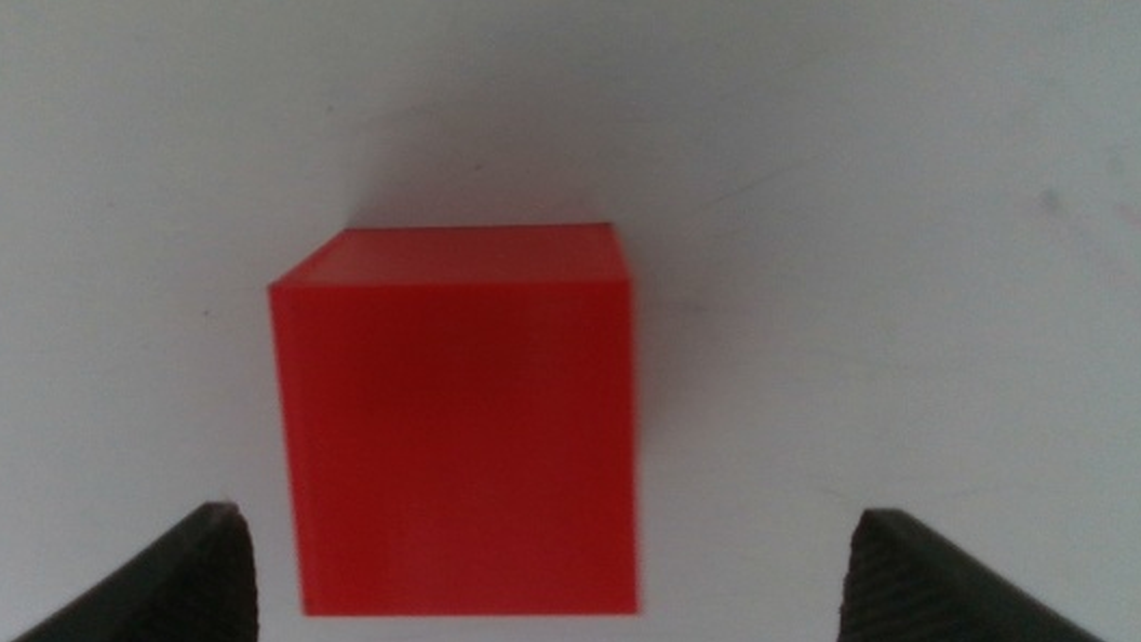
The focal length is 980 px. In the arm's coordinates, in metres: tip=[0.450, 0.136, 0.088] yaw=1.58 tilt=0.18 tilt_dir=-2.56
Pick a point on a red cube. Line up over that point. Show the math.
Red cube: pixel (459, 420)
Where the gripper would land: (558, 499)
Gap right in the picture ≈ -0.014 m
Gap up in the picture ≈ 0.013 m
Picture right, in the arm's axes = (cos(yaw), sin(yaw)) = (cos(1.58), sin(1.58)) = (-0.009, 1.000)
Picture up, in the arm's axes = (-sin(yaw), cos(yaw)) = (-1.000, -0.009)
Move = gap right * picture right + gap up * picture up = -0.014 * (-0.009, 1.000) + 0.013 * (-1.000, -0.009) = (-0.013, -0.014) m
New position = tip + move = (0.450, 0.136) + (-0.013, -0.014) = (0.437, 0.122) m
Distance to move = sqrt((-0.013)^2 + (-0.014)^2) = 0.019 m
Lined up before moving (within 0.02 m)? 0.019 < 0.02, so yes
